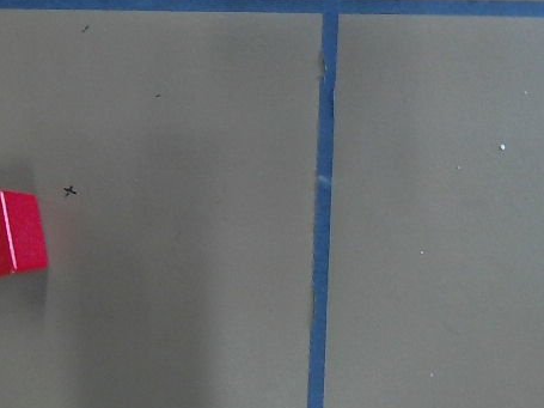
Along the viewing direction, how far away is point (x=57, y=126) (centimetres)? 35.7 centimetres
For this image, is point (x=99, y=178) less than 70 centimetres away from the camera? Yes
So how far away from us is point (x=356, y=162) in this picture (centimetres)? 36.0 centimetres
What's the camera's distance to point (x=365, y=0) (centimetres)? 36.3 centimetres
